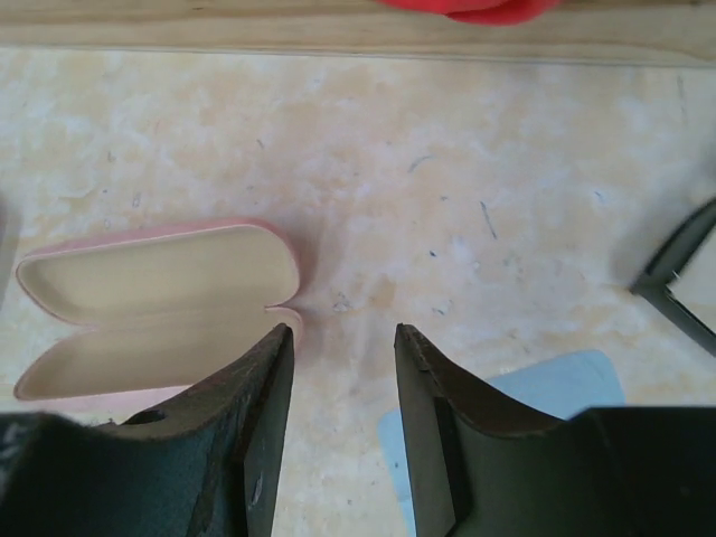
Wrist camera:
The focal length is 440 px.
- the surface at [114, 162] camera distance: 296 mm
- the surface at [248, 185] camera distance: 282 mm
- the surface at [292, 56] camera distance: 293 mm
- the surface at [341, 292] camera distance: 265 mm
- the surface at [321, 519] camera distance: 246 mm
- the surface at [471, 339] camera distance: 253 mm
